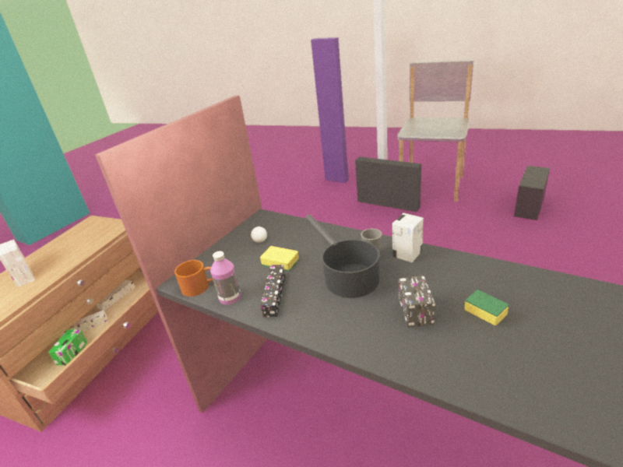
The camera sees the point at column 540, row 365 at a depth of 96 cm.
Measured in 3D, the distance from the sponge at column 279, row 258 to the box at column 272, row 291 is 18 cm.
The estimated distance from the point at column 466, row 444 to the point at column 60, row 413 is 164 cm.
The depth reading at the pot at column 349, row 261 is 136 cm.
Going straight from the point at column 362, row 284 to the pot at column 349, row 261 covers 16 cm.
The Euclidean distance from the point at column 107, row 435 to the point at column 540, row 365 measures 159 cm.
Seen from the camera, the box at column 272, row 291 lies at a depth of 122 cm.
